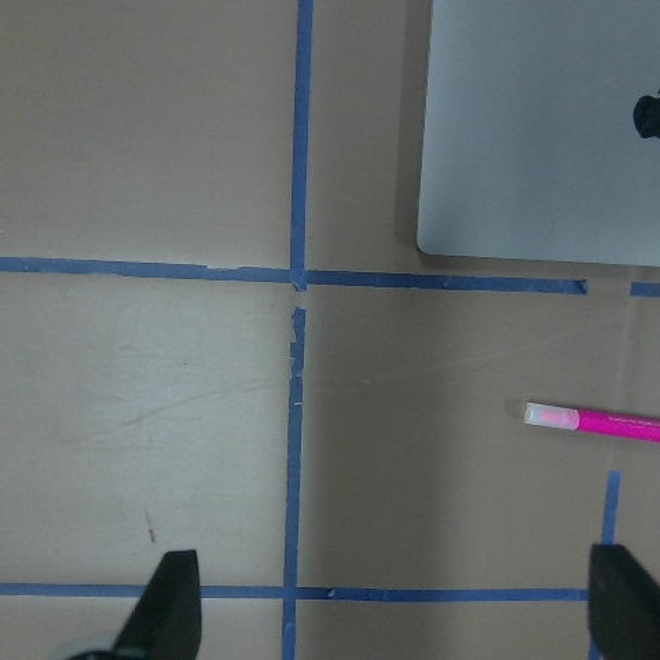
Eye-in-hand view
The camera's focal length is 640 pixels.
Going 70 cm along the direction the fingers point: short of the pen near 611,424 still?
no

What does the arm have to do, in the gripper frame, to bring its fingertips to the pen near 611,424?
Move 18.2 cm right, 4.3 cm down and 30.2 cm forward.

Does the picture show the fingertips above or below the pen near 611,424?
In the picture, the fingertips are below the pen near 611,424.

